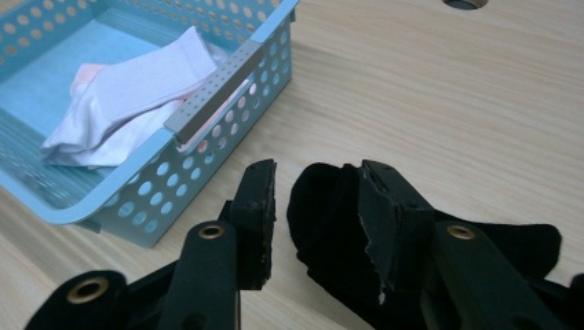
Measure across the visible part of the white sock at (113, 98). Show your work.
Actual size: about 14.6 cm
Opposite edges: (50, 135), (206, 46)
Size in pixels = sqrt((206 - 50)^2 + (135 - 46)^2) = 180 px
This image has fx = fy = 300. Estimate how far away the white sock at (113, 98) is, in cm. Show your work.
Depth = focal length * actual size / size in pixels = 300 * 14.6 / 180 = 24.3 cm
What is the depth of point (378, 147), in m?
0.24
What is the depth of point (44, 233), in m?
0.22
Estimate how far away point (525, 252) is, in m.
0.18
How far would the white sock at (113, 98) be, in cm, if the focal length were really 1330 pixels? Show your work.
Depth = focal length * actual size / size in pixels = 1330 * 14.6 / 180 = 107.9 cm
